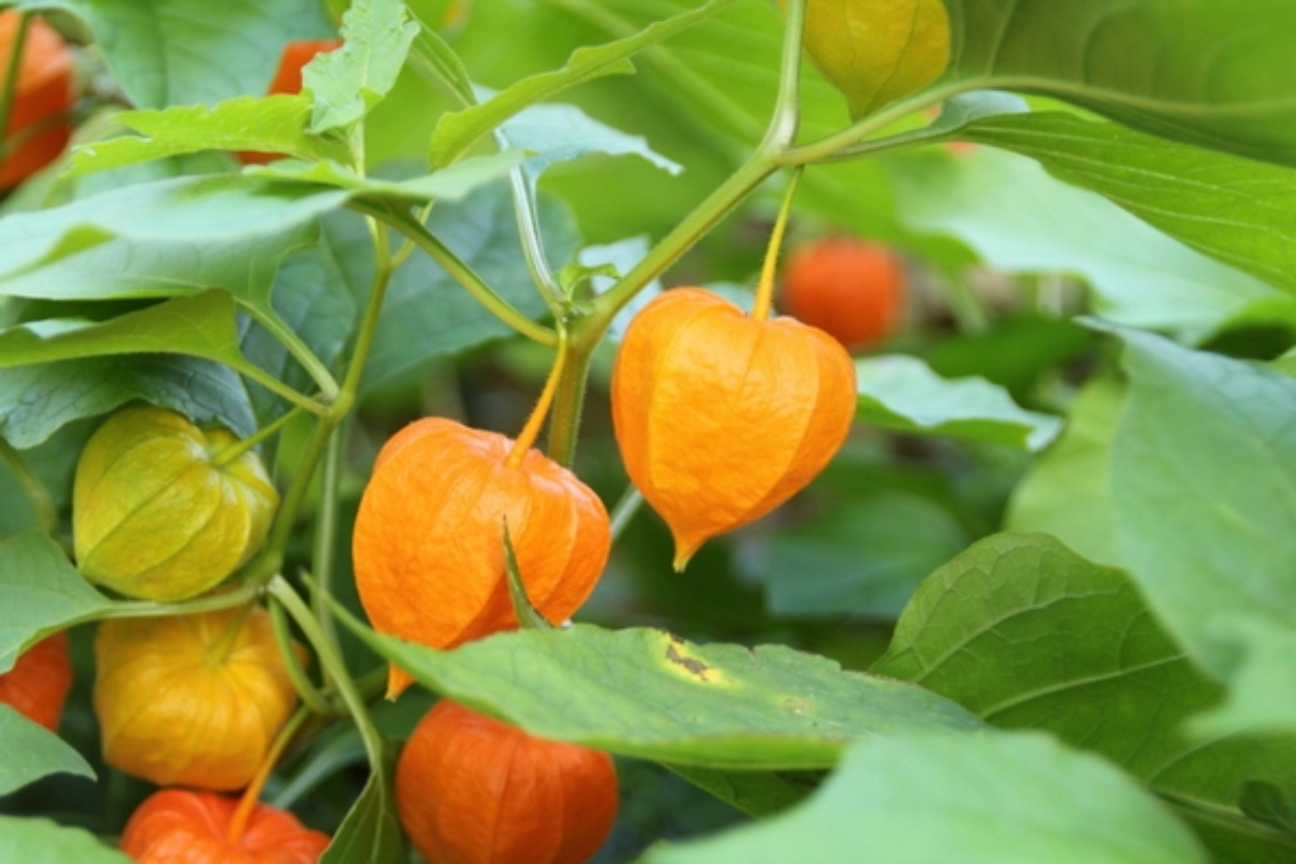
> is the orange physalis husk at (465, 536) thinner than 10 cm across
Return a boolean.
true
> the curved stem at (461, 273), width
approximately 0.3 cm
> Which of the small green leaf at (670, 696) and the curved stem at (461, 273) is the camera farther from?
the curved stem
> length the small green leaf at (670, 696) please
approximately 10.5 cm
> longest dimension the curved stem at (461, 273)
approximately 4.8 cm
